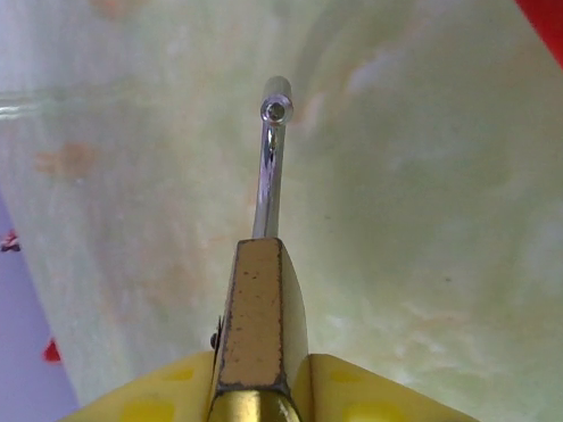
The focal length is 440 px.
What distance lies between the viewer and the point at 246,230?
0.534 feet

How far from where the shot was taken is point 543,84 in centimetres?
8.2

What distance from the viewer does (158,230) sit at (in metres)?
0.219

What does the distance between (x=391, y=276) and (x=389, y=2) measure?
0.219ft

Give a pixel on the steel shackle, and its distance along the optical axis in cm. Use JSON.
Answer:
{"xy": [271, 172], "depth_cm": 12.0}

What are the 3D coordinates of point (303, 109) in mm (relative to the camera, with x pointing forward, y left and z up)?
(127, -6, 29)

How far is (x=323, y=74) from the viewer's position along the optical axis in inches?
4.67

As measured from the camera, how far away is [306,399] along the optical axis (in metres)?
0.073

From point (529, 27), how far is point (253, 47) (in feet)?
0.258

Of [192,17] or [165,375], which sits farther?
[192,17]

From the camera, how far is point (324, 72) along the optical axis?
11.8 centimetres

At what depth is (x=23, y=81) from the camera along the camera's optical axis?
1.132 feet

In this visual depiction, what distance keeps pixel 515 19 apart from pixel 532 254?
0.148 ft

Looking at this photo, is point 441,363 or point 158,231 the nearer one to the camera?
point 441,363

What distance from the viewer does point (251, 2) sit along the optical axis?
0.431 ft

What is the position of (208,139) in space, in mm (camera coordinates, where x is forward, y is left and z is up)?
(167, 28, 27)

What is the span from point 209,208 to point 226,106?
0.044 metres

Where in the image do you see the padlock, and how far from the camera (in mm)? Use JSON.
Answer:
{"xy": [257, 308], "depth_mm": 72}

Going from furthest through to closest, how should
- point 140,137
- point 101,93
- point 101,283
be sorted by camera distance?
point 101,283
point 101,93
point 140,137
